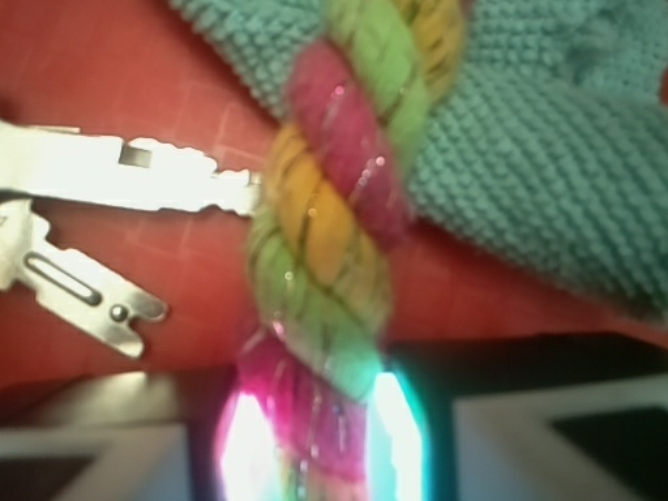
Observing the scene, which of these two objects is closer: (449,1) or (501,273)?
(449,1)

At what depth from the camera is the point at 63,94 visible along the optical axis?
65 mm

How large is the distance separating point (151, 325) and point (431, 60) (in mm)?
53

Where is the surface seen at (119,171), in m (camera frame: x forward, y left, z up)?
(0.062, 0.032, 0.012)

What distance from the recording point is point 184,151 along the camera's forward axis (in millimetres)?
64

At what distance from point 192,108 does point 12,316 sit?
0.04m

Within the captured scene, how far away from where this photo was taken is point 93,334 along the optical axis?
0.06 meters

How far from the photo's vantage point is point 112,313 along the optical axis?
2.43 inches

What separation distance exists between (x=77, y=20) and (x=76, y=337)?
0.05 meters

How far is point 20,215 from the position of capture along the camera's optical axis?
59 millimetres

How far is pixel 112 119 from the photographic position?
0.214ft

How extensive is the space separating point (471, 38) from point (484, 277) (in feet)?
0.12

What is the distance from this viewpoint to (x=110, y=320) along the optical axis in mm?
61

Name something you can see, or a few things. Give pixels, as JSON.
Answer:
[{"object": "rope", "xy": [339, 189]}]

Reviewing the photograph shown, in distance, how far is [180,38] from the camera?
0.221 ft

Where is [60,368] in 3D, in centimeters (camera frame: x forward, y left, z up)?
(6.2, 4.1, -1.8)
